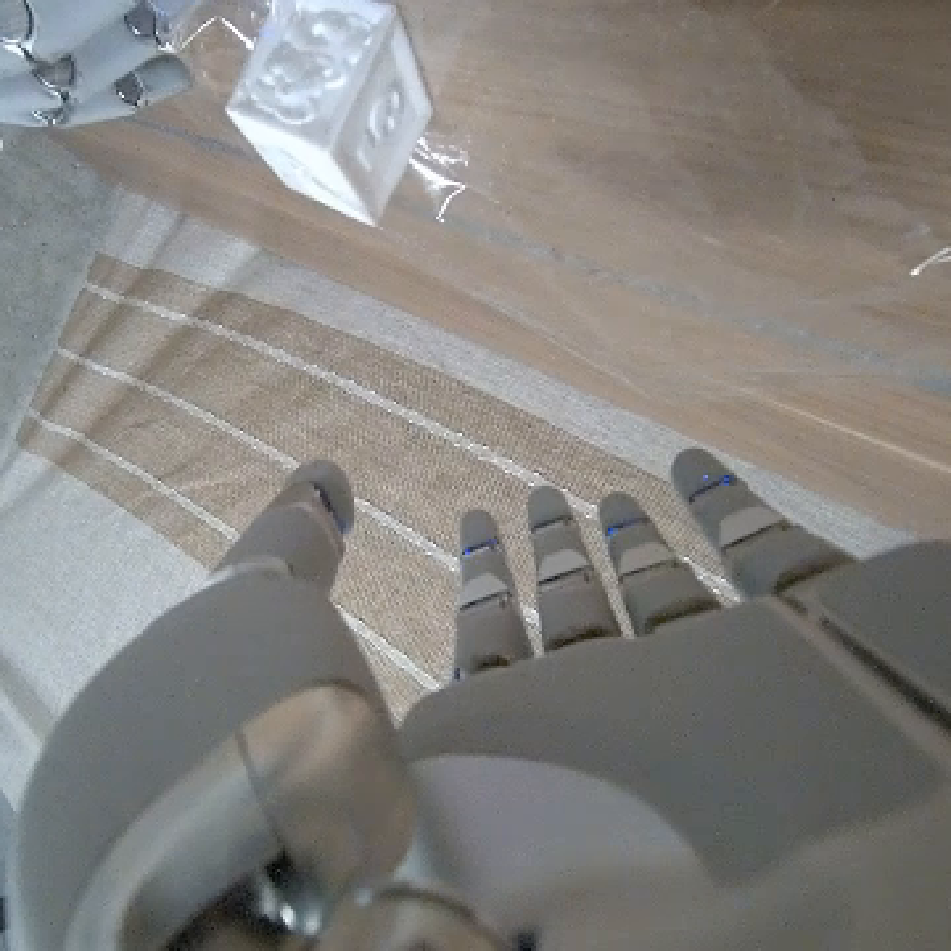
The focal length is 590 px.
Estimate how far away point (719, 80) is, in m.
0.172
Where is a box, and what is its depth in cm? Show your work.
Location: (323, 109)
Edges: (254, 55), (421, 133)
Size in pixels = √((421 - 254)² + (133 - 55)²) = 184 px
Actual size ≈ 6.8 cm
Depth = focal length × actual size / size in pixels = 590 × 6.8 / 184 = 21.8 cm
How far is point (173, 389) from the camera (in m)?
0.798
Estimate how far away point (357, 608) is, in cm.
61.4
